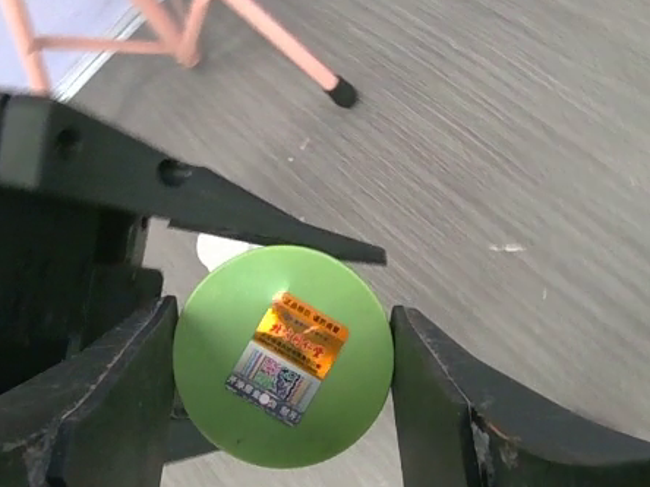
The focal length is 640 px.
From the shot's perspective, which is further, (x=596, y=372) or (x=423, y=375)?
(x=596, y=372)

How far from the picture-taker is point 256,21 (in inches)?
18.26

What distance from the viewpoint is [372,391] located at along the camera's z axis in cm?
14.0

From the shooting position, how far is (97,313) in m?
0.190

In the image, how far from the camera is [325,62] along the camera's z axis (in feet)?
1.818

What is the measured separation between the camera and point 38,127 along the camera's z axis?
13.7cm

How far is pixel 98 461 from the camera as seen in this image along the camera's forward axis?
87 millimetres

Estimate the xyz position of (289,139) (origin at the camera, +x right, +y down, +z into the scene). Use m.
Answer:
(-0.031, -0.089, 0.542)

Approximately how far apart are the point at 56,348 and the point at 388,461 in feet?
1.028

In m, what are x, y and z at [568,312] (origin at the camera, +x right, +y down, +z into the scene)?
(0.163, 0.046, 0.433)

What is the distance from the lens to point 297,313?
13.8 centimetres

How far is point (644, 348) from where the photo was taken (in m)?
0.413

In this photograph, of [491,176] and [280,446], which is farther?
[491,176]

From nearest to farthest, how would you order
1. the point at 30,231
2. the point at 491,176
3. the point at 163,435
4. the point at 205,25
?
the point at 163,435
the point at 30,231
the point at 491,176
the point at 205,25

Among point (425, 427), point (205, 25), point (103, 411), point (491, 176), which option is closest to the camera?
point (103, 411)

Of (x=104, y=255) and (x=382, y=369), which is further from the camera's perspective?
(x=104, y=255)

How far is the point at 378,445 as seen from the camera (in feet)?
1.459

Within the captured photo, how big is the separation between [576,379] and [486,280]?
8.7cm

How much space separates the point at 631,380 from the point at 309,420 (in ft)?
1.112

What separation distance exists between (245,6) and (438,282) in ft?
0.801

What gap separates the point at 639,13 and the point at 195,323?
0.470 meters

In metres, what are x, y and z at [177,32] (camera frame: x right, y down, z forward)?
(-0.128, -0.183, 0.544)

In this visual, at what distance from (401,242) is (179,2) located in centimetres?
35.0
